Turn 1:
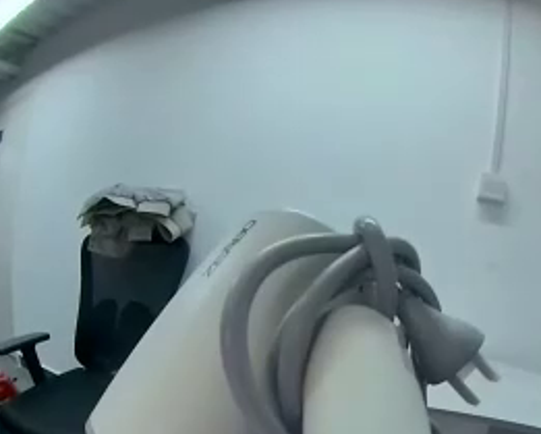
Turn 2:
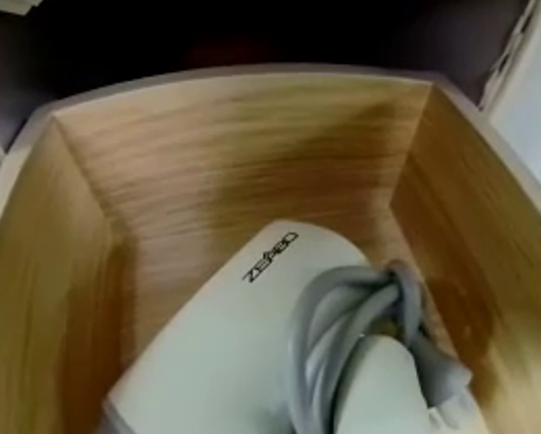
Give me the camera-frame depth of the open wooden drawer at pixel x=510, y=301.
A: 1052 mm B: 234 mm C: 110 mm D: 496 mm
C

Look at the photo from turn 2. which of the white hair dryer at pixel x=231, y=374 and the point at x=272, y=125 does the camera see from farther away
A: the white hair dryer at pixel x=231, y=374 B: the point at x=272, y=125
B

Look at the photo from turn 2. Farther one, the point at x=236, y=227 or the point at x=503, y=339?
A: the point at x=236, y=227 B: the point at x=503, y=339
A

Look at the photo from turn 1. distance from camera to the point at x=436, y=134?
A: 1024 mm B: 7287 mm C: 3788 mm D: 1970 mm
A

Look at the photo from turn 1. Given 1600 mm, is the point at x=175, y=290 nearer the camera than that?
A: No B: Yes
B

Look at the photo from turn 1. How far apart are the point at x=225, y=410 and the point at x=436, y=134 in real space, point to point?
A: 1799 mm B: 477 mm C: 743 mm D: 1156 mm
D

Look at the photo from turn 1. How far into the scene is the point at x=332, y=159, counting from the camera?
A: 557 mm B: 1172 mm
B

